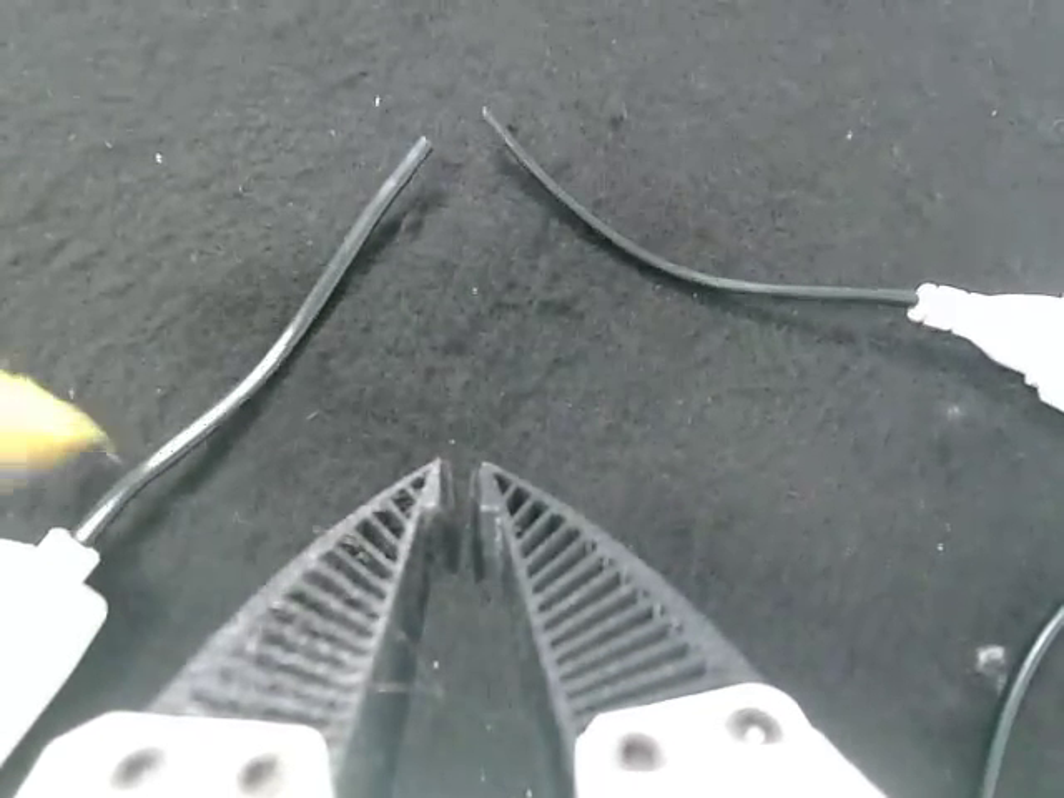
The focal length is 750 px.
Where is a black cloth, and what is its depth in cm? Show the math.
Pixel: (699, 383)
Edges: (73, 398), (1034, 398)
Size in pixels = 1034 - 73 = 961 px
Real size: about 24.1 cm
Distance from the camera = focal length * real size / size in pixels = 750 * 24.1 / 961 = 18.8 cm
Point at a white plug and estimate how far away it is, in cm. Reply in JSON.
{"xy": [998, 325], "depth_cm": 18.3}
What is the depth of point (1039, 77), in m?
0.22
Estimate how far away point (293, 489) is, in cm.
18.2
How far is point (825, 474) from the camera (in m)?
0.18
